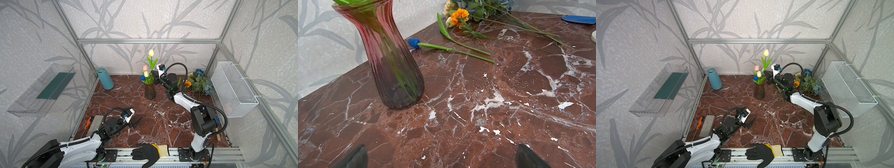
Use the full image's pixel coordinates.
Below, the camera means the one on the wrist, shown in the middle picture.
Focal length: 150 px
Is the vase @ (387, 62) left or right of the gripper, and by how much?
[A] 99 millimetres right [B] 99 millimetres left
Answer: B
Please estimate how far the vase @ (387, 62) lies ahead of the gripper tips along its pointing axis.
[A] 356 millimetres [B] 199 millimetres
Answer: B
